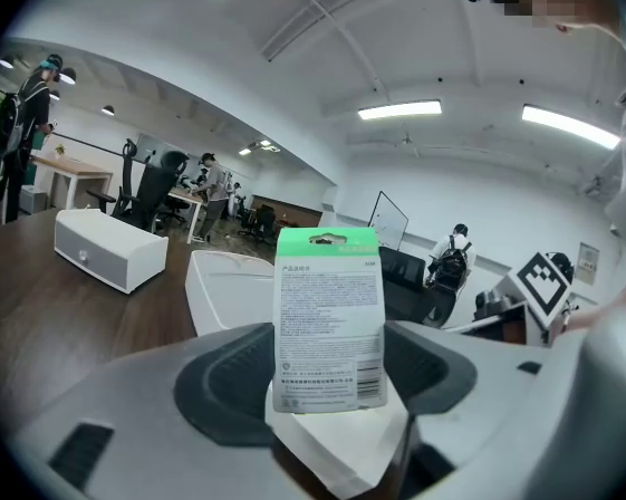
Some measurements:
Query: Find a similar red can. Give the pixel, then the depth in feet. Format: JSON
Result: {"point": null, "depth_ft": null}
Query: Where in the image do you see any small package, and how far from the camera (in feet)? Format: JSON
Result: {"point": [329, 320], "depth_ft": 0.3}
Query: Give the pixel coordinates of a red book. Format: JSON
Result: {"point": null}
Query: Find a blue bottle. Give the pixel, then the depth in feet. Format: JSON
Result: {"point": null, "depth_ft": null}
